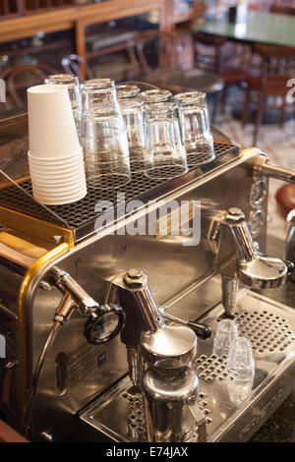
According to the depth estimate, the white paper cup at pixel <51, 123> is one hundred fifteen centimetres from the camera.
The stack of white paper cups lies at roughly one hundred sixteen centimetres from the camera.
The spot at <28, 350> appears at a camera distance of one hundred thirteen centimetres.
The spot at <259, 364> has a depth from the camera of one hundred thirty-one centimetres.
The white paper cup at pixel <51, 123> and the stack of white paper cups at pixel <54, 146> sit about three centimetres from each other.
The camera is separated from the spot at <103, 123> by one hundred twenty-five centimetres.
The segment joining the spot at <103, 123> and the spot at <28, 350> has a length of thirty-four centimetres.
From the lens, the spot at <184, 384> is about one hundred ten centimetres away.
